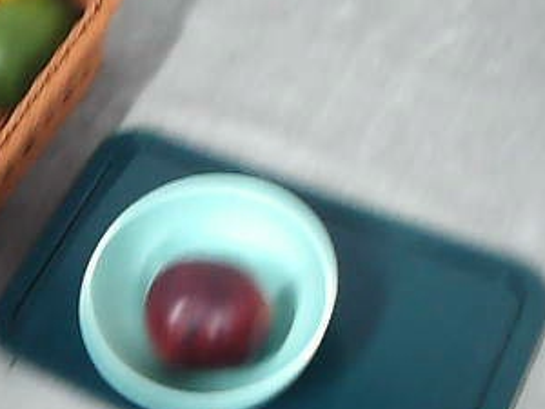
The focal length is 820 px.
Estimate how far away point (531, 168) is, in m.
0.450
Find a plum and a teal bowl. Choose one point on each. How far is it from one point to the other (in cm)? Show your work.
Plum: pixel (206, 313), depth ≈ 37.7 cm
Teal bowl: pixel (126, 251), depth ≈ 41.3 cm
Offset across the image ≈ 5.0 cm
Depth offset = 41.3 − 37.7 = 3.6 cm
Straight-line distance = √(offset across the image² + depth offset²) = √(5.0² + 3.6²) = 6.2 cm
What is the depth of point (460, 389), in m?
0.400
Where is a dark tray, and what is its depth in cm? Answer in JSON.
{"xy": [438, 344], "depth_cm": 41.2}
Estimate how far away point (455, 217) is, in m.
0.444
